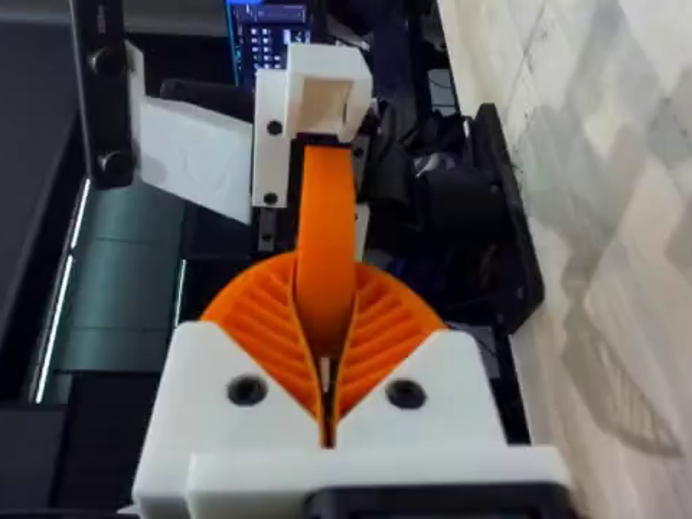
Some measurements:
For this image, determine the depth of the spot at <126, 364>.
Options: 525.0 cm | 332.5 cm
332.5 cm
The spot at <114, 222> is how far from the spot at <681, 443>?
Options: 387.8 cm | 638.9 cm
387.8 cm
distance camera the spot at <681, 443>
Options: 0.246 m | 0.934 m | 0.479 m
0.246 m
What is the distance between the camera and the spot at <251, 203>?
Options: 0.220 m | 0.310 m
0.310 m
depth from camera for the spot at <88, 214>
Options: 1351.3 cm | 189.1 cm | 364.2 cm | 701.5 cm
364.2 cm
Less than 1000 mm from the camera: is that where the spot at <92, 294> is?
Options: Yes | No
No
